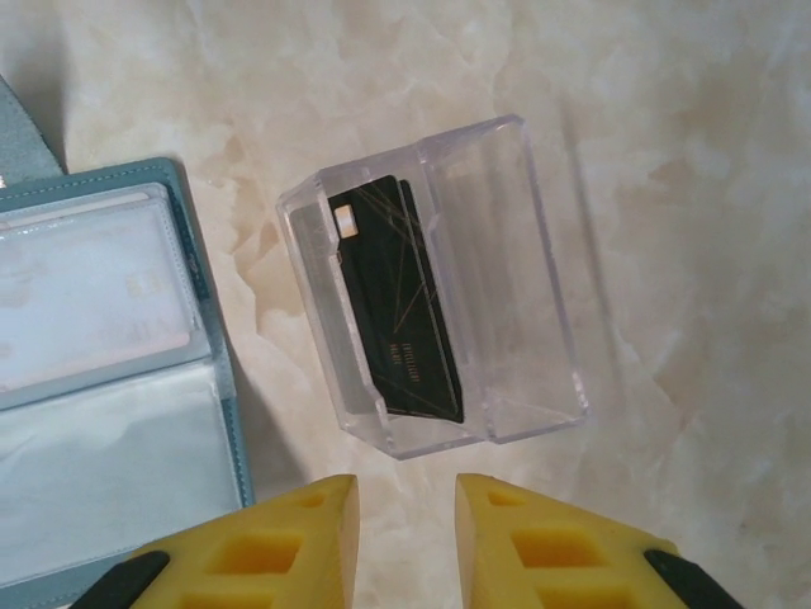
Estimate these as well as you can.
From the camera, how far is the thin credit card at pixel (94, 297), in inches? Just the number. 7
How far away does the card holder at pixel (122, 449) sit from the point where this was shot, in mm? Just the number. 190
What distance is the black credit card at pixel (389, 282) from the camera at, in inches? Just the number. 7
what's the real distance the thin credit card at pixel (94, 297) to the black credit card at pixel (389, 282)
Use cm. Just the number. 11
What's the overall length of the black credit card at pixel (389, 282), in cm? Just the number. 9
